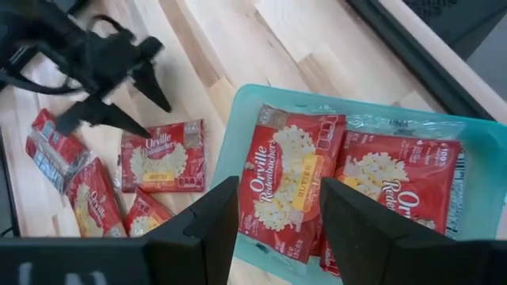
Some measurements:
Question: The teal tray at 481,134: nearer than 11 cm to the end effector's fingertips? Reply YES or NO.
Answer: NO

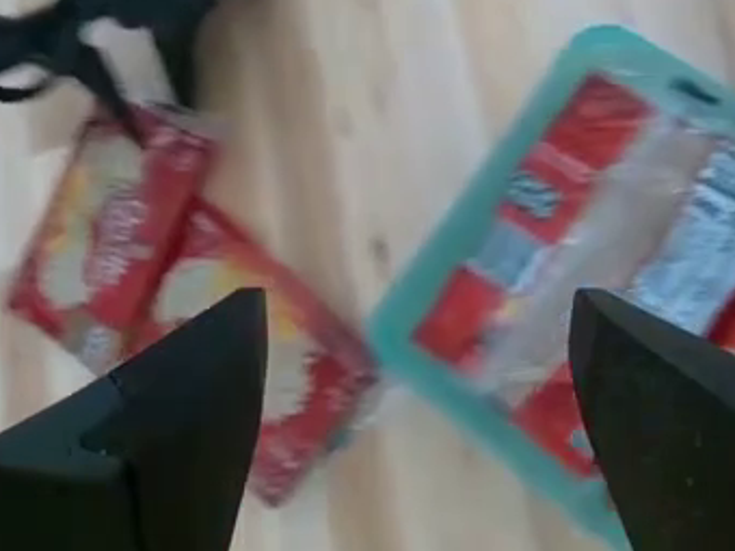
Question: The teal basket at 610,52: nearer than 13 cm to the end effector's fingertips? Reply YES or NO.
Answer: NO

